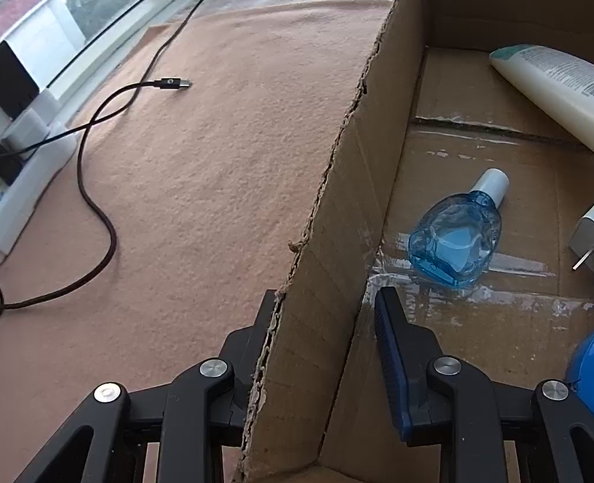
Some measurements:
Q: Determine whether the cardboard box @ (340,145) is positioned farther from the camera than the spot at pixel (268,73).
A: nope
Q: what is distance of the power strip @ (24,180) to the camera
In centimetres, please.
A: I'd estimate 23.2 cm.
Q: Is the camera closer to the spot at pixel (332,240) than to the spot at pixel (341,386)?
A: yep
Q: how far away is the spot at pixel (579,24) from the camera in this shot
In centimetres, please.
A: It's about 13.8 cm away.
Q: Camera-to-spot at pixel (545,216) range, in centimetres?
A: Approximately 12.7 cm.
Q: Judge whether the spot at pixel (111,180) lies more than 30 cm away from the camera.
A: nope
Q: How far away from the viewer does the spot at pixel (480,376) sit, in centimetres?
A: Close to 7.2 cm.
Q: how far is it the cardboard box @ (340,145) to the power strip @ (24,180)
In centimetres, please.
A: Roughly 27.5 cm.
